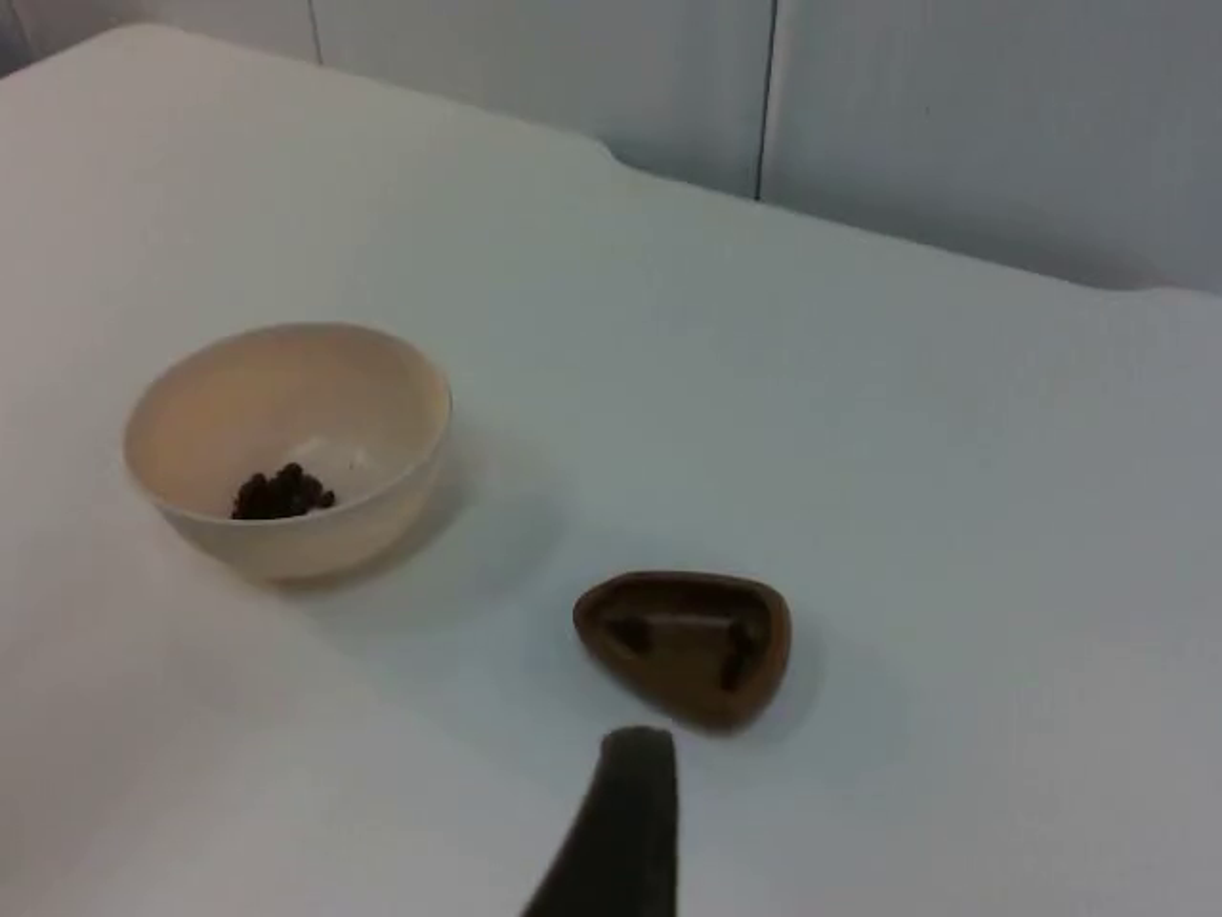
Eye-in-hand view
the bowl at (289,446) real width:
14 cm
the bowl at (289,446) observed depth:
60 cm
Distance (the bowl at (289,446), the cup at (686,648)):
24 cm
